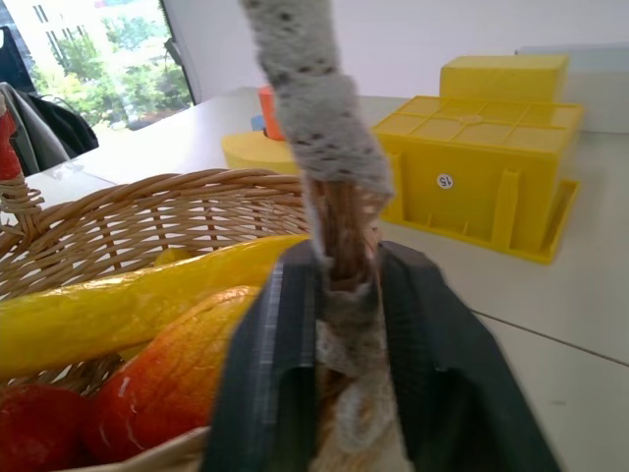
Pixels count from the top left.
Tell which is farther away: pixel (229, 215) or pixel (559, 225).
pixel (559, 225)
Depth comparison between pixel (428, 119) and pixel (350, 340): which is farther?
pixel (428, 119)
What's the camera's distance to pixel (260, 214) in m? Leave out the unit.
0.235
